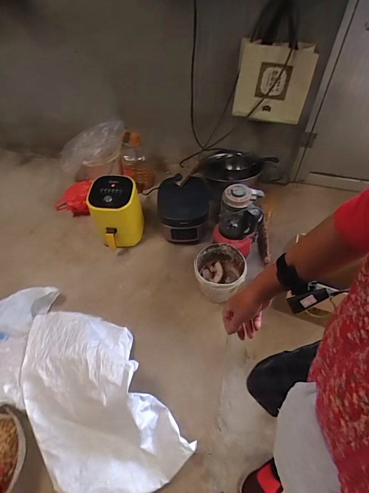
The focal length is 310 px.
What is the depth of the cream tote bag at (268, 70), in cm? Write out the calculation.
Edge pixels: (281, 43), (270, 122)
Physical size: about 32.9 cm
Size in pixels = sqrt((281 - 270)^2 + (122 - 43)^2) = 80 px
Distance from the camera = focal length * physical size / size in pixels = 310 * 32.9 / 80 = 127.5 cm
